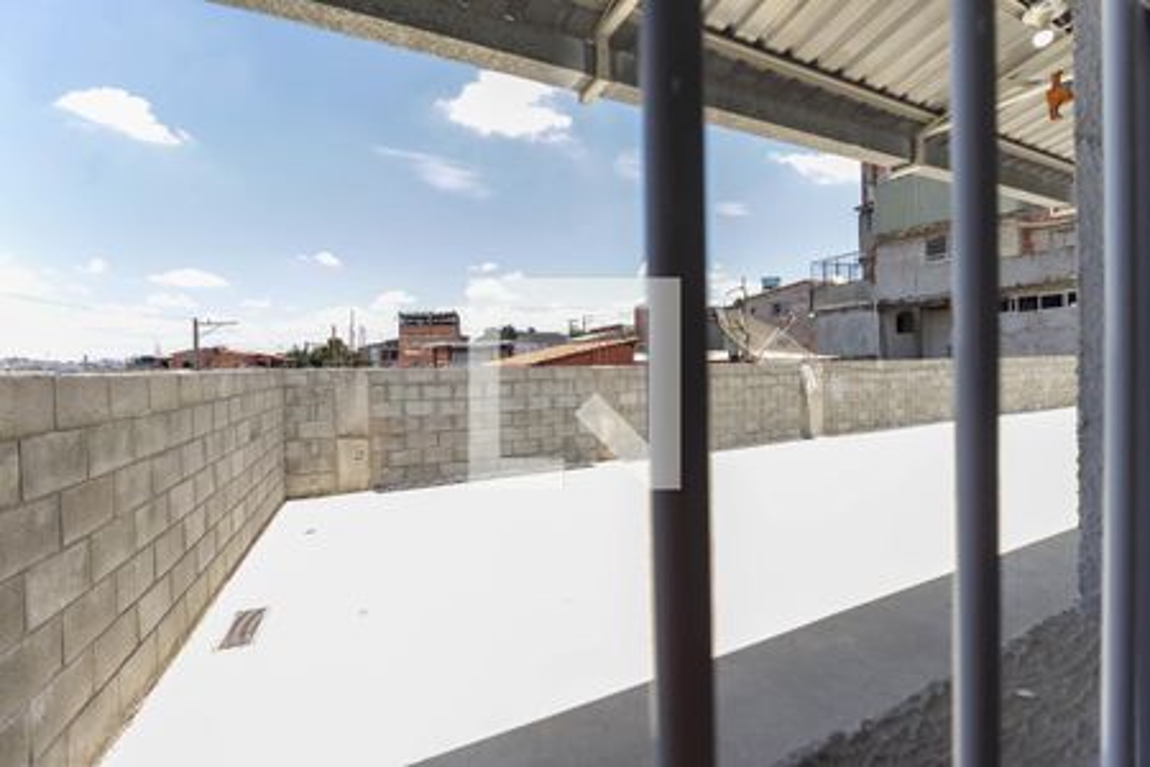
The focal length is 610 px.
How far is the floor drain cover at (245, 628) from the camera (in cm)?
254.3
